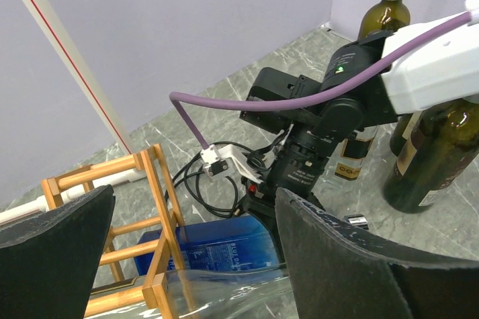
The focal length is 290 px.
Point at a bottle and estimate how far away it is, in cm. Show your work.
Position in the image: (450, 135)
Edge pixels: (416, 127), (464, 169)
Apparent size = sqrt((464 - 416)**2 + (169 - 127)**2) = 64 px
Real size ~ 7.9 cm
Depth = focal length * real size / apparent size = 290 * 7.9 / 64 = 35.8 cm
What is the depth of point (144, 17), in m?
0.572
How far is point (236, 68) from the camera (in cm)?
77.5
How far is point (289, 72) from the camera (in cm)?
74.0
